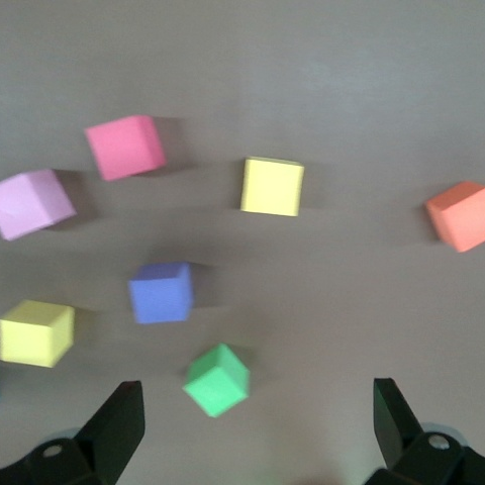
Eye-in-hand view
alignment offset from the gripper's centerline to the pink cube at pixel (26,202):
28.1cm to the left, 7.4cm up.
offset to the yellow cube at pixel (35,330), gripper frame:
30.1cm to the left, 8.8cm down, 32.2cm forward.
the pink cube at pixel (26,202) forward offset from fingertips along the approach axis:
29.2cm.
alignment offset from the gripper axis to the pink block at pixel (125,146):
16.2cm to the left, 13.7cm up.
